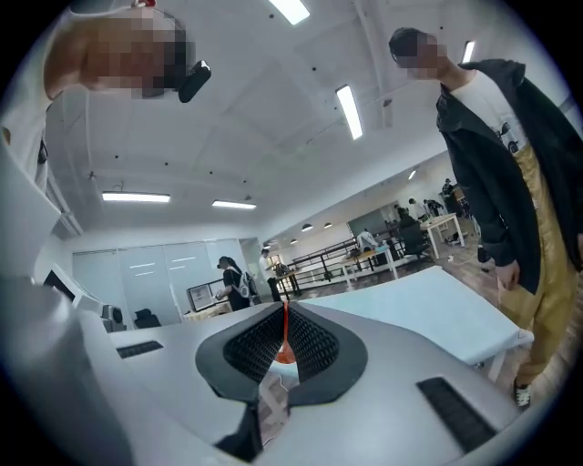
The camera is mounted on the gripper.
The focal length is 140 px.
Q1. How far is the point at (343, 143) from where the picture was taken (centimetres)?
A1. ~311.2 centimetres

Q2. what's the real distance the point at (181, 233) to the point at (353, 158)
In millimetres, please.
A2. ~4591 millimetres

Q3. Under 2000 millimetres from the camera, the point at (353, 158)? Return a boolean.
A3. false

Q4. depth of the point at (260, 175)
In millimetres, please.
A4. ~3461 millimetres

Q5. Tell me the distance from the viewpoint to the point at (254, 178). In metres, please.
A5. ~3.517 metres

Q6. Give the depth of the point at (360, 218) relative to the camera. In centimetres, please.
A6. ~516.1 centimetres

